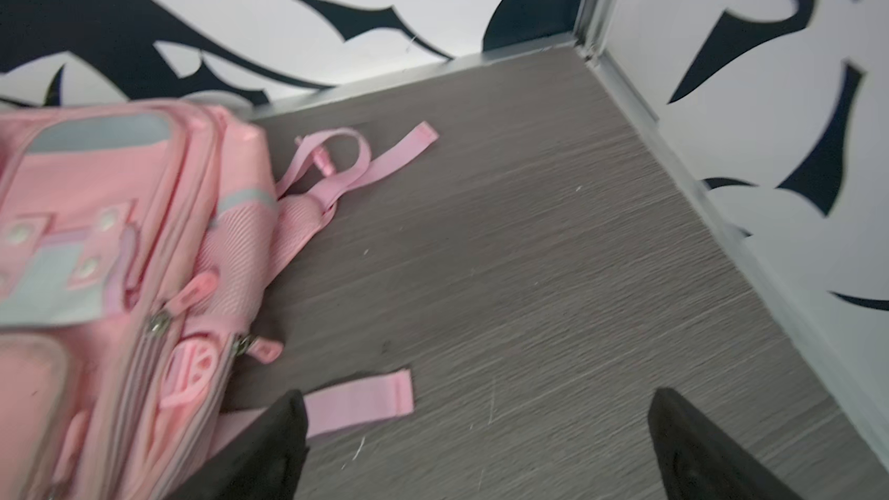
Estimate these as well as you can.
Could you tell me how far to the left or right the bag at (110, 268) is from the fingers? No need to be exact.
left: 0.24 m

If the gripper moves 0.1 m in the direction it points, is it still short of the bag at (110, 268), or not?
yes

